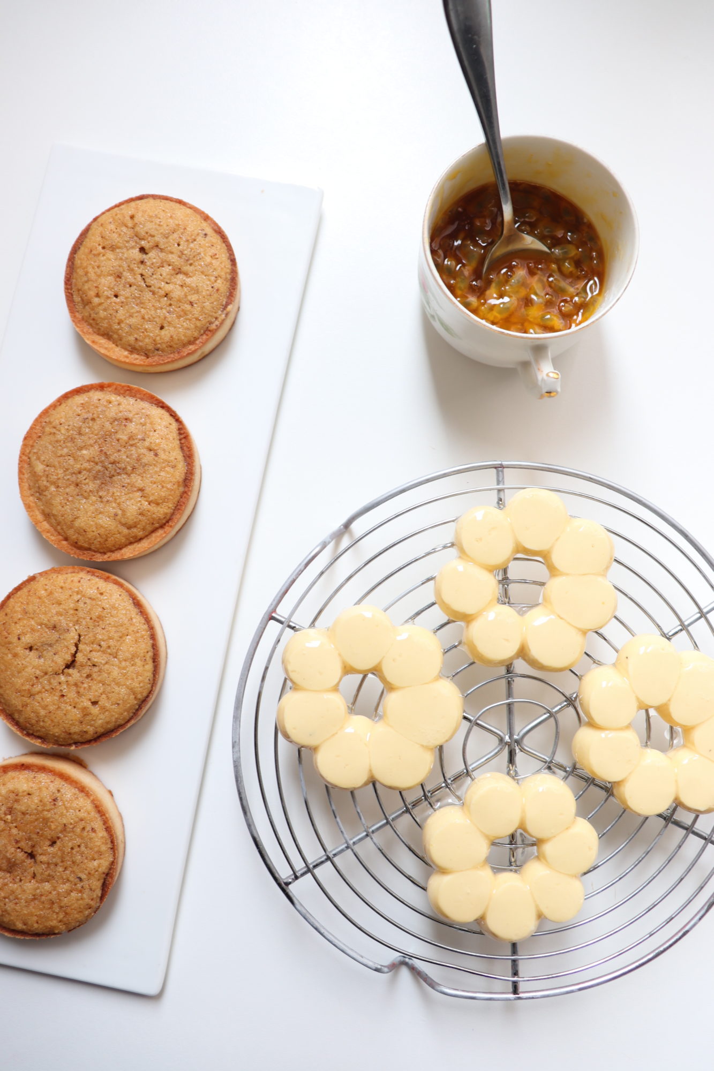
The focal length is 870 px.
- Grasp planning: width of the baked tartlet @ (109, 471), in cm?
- For the baked tartlet @ (109, 471), the width is 7.7 centimeters.
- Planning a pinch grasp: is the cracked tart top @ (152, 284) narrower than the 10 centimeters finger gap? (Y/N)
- Y
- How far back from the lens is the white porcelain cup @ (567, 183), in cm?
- In camera coordinates, the white porcelain cup @ (567, 183) has a depth of 35.2 centimeters.
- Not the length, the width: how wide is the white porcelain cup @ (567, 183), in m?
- A gripper closing on the white porcelain cup @ (567, 183) needs an opening of about 0.084 meters.
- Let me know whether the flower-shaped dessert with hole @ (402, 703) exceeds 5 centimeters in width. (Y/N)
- Y
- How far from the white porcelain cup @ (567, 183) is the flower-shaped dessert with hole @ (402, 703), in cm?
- In the real scene, the flower-shaped dessert with hole @ (402, 703) and the white porcelain cup @ (567, 183) are separated by 22.1 centimeters, point to point.
